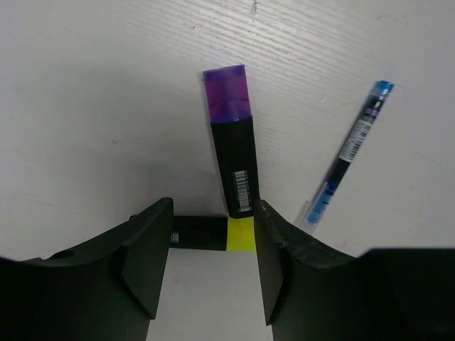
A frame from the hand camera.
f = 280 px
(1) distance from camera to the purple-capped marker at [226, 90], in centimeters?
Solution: Depth: 16.9 centimeters.
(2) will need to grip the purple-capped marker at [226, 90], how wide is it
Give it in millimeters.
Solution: Approximately 26 millimeters.
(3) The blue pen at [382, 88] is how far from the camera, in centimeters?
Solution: Maybe 18.2 centimeters.
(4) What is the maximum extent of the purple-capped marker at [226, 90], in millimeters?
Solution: 103 millimeters end to end.
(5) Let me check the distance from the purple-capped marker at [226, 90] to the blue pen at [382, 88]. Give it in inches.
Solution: 4.1 inches or so.
